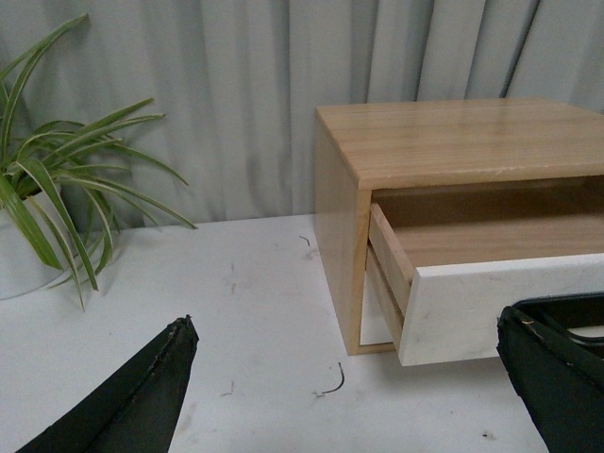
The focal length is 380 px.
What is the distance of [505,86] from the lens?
59.6 centimetres

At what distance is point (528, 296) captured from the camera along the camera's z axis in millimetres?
228

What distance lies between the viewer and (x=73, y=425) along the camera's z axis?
0.210ft

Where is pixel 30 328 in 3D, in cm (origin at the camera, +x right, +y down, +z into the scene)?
(-32.8, 11.7, 45.1)

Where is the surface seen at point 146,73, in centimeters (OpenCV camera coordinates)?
(-21.6, -22.2, 52.2)

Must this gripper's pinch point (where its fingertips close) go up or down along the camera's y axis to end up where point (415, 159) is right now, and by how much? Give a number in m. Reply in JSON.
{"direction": "up", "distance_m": 0.087}

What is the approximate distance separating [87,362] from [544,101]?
0.68m

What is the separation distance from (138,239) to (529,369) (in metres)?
0.62

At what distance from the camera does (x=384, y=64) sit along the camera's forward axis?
0.55m

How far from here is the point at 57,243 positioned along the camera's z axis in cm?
48.1

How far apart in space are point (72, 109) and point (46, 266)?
223mm

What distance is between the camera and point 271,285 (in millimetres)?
518

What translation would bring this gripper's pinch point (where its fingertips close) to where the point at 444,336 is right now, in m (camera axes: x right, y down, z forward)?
(0.082, 0.045, 0.137)

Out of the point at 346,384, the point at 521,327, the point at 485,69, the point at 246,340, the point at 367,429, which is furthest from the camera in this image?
the point at 485,69

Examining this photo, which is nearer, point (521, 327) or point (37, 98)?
point (521, 327)

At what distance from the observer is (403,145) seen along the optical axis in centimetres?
37.0

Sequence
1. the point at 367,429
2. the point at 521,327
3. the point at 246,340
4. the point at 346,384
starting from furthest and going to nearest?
1. the point at 246,340
2. the point at 346,384
3. the point at 367,429
4. the point at 521,327

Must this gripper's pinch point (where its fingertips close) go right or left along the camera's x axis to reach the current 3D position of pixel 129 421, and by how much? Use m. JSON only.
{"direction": "left", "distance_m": 0.041}

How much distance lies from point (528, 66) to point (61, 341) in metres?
0.75

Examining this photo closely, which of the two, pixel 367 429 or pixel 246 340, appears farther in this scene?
pixel 246 340

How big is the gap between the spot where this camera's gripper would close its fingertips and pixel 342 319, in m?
0.33

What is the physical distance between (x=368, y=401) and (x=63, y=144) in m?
0.49

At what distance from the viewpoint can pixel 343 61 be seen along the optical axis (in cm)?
54.5

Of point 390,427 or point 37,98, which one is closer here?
point 390,427

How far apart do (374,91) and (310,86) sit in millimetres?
97

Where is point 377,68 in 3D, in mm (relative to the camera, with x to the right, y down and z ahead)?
(111, -240, 551)

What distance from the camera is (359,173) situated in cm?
30.9
